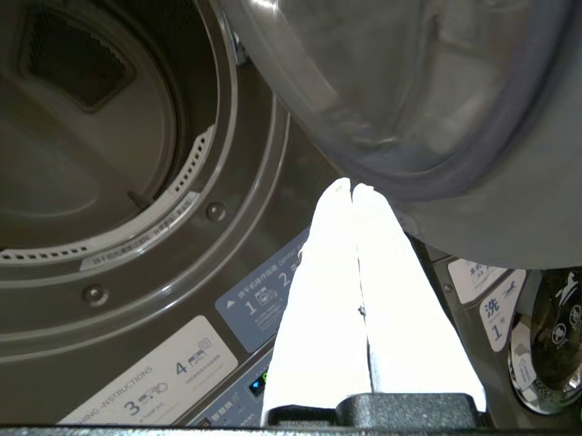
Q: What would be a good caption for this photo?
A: A gripper with white fingers in front of a laundry machine with its round door open.
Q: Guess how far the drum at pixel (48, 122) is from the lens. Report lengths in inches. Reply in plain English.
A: Relative to the camera, the drum at pixel (48, 122) sits at a depth of 37.9 inches.
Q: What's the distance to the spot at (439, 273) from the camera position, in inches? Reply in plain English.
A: Seen from the camera, the spot at (439, 273) lies at a depth of 28.8 inches.
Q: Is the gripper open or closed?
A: Closed
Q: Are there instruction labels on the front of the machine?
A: Yes, there are labels with numbered instructions on the front of the machine.
